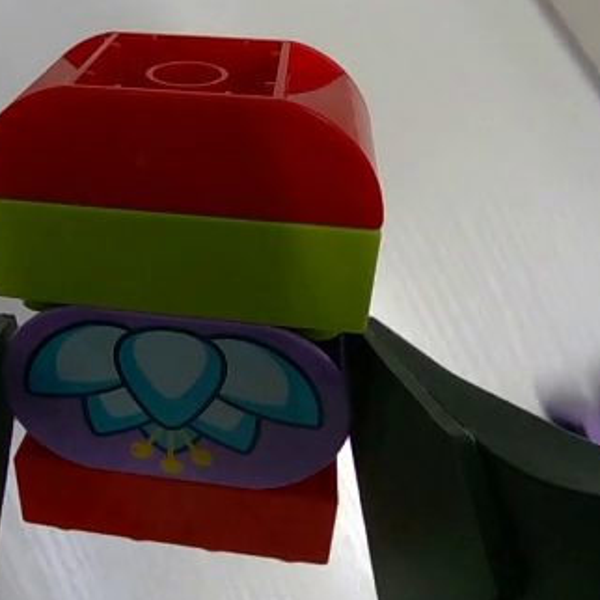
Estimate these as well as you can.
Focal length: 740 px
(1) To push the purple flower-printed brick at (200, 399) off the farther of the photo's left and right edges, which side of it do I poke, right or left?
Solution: left
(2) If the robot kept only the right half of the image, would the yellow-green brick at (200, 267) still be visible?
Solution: no
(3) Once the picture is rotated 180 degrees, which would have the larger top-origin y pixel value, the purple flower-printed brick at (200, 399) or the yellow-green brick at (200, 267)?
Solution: the yellow-green brick
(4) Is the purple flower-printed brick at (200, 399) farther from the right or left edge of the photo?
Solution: right
